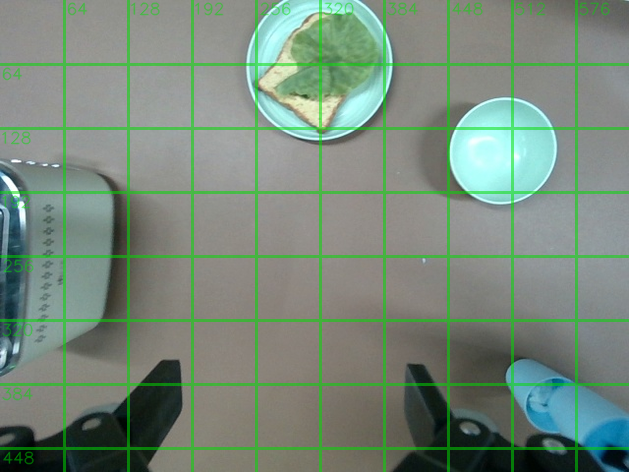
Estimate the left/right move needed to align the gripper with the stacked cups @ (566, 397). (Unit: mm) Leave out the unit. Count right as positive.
+298
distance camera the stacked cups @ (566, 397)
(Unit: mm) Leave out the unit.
436
